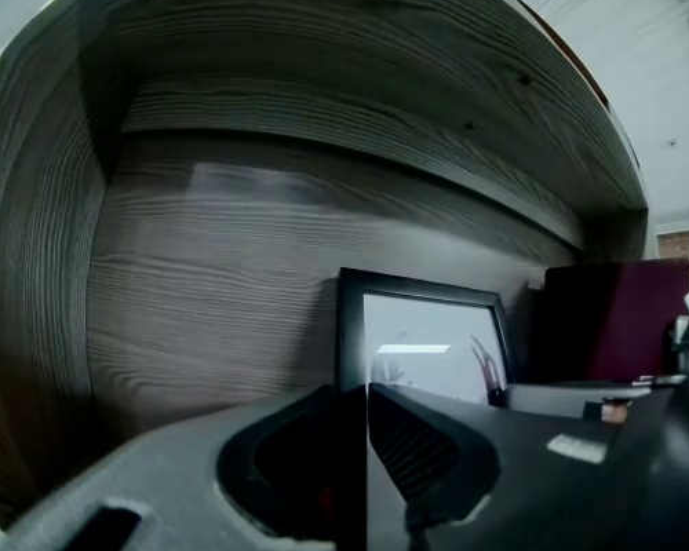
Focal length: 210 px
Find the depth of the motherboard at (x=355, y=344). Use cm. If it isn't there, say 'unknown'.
unknown

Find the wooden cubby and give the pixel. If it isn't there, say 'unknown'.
(x=218, y=269)

